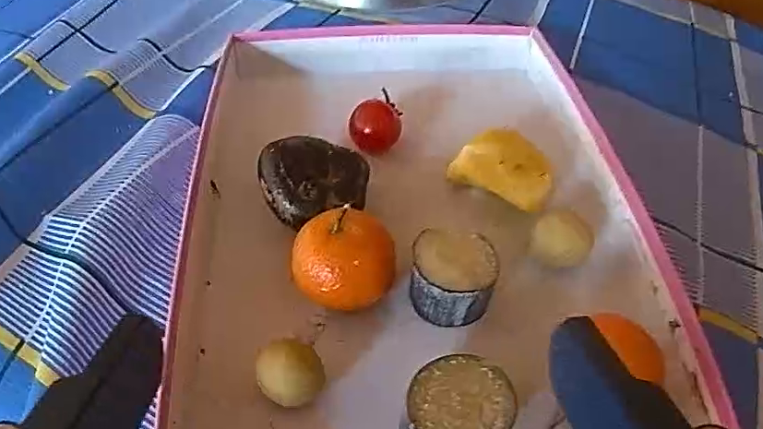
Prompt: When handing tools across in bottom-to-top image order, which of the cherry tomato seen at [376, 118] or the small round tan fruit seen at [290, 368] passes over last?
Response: The cherry tomato.

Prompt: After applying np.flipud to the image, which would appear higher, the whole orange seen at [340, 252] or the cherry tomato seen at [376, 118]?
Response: The whole orange.

